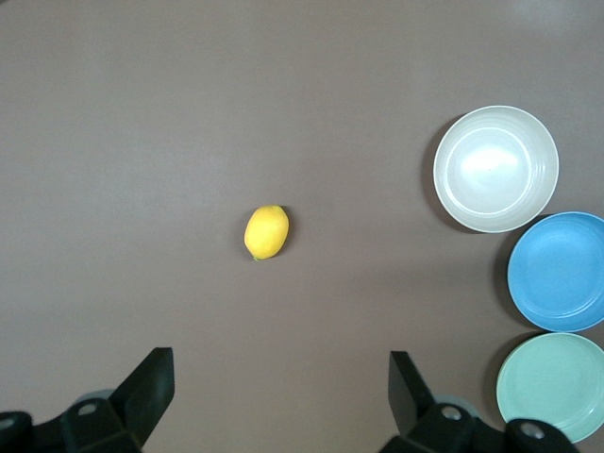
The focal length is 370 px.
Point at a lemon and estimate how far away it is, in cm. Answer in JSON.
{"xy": [267, 228], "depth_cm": 54.8}
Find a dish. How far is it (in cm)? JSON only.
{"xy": [495, 160], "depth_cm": 58.5}
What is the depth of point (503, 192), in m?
0.589
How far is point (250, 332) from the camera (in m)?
0.618
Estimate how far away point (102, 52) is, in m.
0.578
